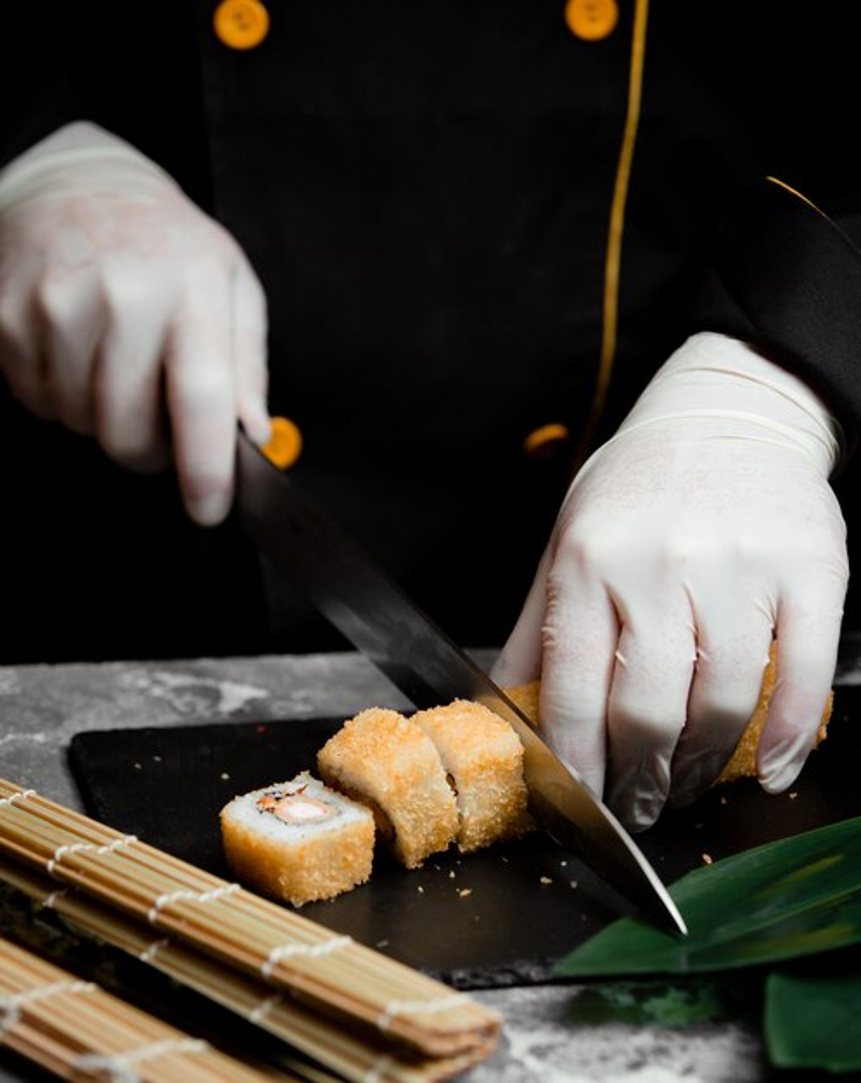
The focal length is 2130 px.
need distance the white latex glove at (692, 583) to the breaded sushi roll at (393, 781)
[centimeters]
11.4 cm
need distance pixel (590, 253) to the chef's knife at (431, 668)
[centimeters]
24.9 cm
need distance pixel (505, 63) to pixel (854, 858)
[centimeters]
38.8 cm
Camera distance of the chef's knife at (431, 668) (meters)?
0.718 m
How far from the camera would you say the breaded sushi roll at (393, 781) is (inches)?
25.7 in
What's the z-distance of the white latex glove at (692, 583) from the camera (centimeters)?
67.4 cm
